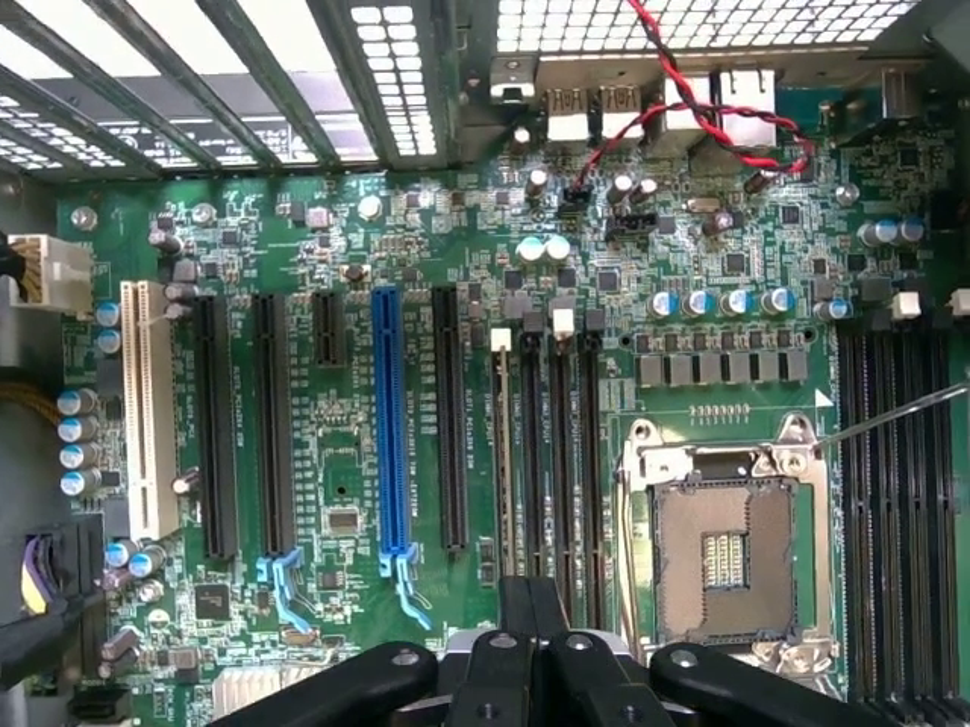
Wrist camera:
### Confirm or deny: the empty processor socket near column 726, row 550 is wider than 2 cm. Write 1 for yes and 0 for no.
1

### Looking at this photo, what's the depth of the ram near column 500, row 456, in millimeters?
212 mm or so.

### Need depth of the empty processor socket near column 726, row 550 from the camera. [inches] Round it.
8 in from the camera.

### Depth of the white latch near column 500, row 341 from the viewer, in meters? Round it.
Around 0.19 m.

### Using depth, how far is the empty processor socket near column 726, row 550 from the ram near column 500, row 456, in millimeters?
It comes to 89 mm.

